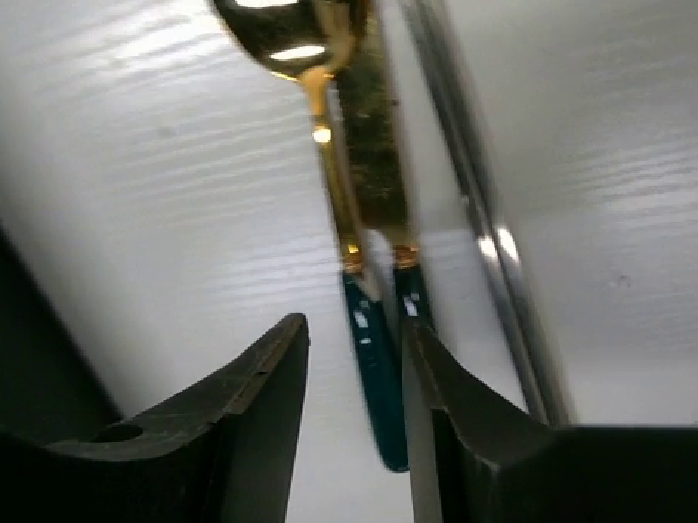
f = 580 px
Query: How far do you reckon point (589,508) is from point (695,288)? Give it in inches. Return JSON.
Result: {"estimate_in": 6.3}
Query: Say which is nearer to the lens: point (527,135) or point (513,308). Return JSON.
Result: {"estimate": "point (527,135)"}
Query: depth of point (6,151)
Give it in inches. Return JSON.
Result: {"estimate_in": 7.2}
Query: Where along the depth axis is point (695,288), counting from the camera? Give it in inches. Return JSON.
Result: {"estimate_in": 6.5}
